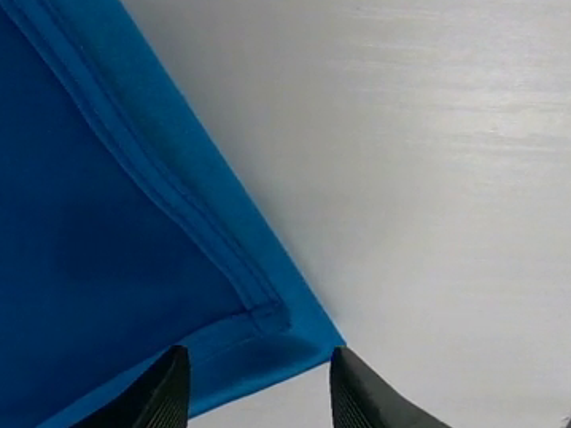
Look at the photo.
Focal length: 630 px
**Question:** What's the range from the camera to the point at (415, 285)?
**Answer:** 17 centimetres

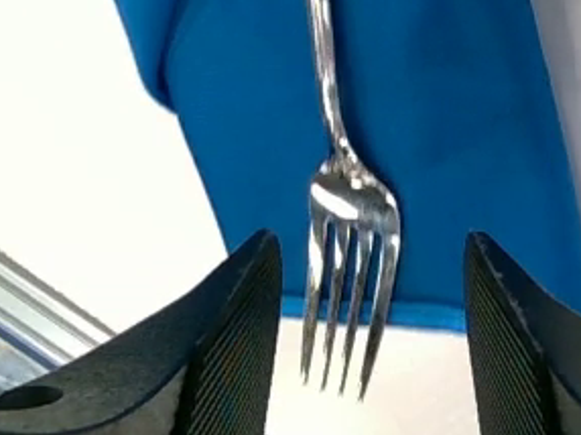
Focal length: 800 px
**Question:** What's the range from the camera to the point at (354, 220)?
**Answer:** 21 centimetres

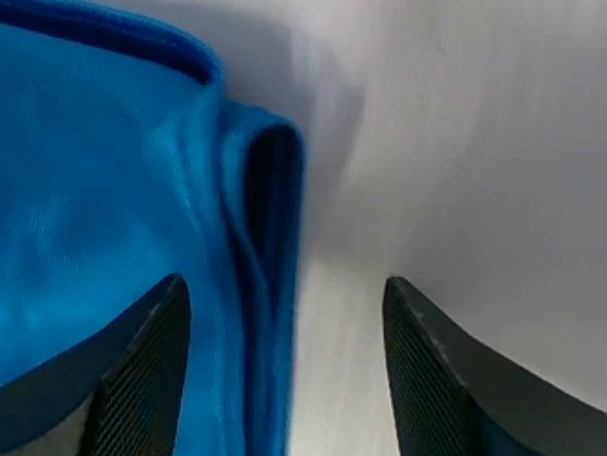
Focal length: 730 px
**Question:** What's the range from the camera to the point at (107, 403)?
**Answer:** 8 centimetres

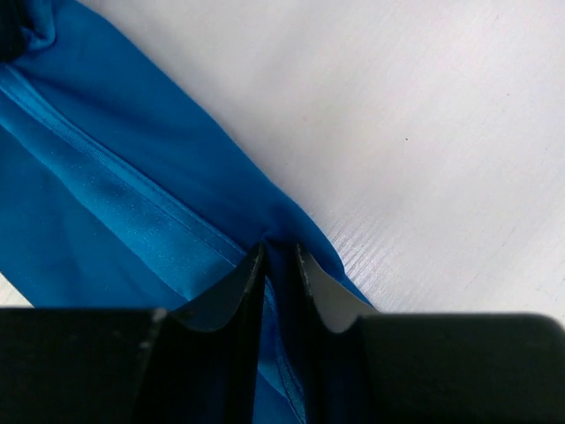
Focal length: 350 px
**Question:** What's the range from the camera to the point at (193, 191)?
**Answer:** 14 centimetres

